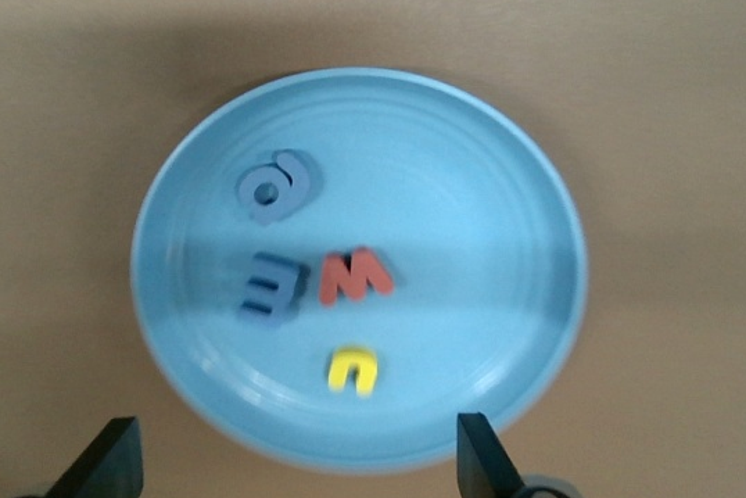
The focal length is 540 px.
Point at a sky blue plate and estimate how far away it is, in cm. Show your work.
Pixel: (472, 199)
Opposite edges: (131, 269), (587, 269)
Size in pixels = 587 - 131 = 456 px
Actual size: about 19.5 cm
Depth = focal length * actual size / size in pixels = 540 * 19.5 / 456 = 23.1 cm
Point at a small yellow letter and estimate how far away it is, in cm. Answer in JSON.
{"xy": [366, 371], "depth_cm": 26.5}
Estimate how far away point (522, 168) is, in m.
0.220
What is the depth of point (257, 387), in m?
0.273
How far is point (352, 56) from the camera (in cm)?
22.1
